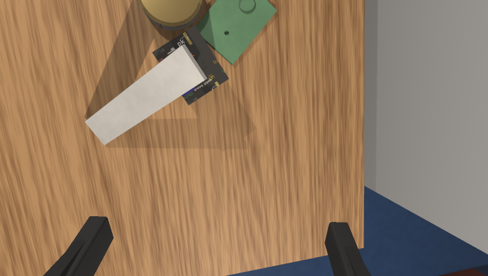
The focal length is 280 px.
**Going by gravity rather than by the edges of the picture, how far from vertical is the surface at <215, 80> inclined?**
90°.

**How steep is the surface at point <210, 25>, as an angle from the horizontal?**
0°.

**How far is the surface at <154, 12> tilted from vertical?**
89°.

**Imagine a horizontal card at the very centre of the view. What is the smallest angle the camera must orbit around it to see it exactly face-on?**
15°.

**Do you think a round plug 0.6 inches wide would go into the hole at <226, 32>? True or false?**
False.

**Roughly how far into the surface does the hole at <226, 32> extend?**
0.2 inches.

